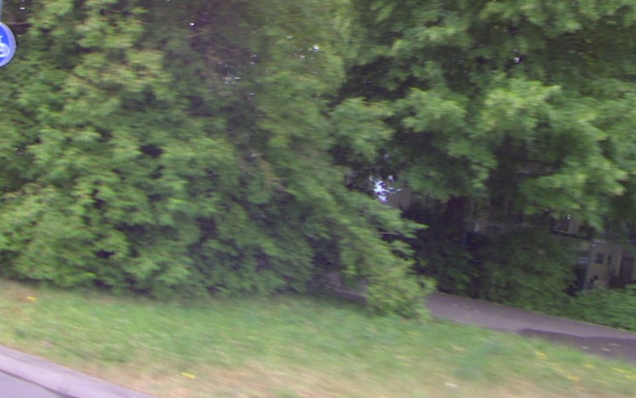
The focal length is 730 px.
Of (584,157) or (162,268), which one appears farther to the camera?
(584,157)

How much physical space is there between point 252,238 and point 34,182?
2.68 metres

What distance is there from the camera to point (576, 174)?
11.5m

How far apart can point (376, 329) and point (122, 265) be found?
2879 millimetres

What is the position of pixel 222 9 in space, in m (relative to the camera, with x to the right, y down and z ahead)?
(-1.14, -2.18, 8.51)

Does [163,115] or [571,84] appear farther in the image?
[571,84]

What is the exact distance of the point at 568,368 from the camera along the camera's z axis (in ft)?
26.0

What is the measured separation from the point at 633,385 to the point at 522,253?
22.7 ft

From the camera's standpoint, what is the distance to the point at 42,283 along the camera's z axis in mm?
7315

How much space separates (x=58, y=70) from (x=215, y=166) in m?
2.35

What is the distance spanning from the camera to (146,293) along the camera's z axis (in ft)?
26.5

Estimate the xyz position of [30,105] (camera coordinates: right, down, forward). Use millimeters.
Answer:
(-2830, -884, 6800)

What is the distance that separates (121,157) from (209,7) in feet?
9.56

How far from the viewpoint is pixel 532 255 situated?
571 inches

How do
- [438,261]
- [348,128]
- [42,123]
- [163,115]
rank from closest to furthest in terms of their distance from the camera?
[42,123] → [163,115] → [348,128] → [438,261]

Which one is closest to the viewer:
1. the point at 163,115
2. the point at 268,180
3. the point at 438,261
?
the point at 163,115

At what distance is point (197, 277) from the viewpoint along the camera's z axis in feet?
27.9

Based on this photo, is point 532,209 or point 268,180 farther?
point 532,209

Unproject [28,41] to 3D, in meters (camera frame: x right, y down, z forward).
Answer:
(-3.14, -1.65, 7.46)

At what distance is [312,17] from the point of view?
27.3 ft

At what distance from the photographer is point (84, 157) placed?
6872 mm

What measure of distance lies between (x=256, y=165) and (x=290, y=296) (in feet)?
6.47

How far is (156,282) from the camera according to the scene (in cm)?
789
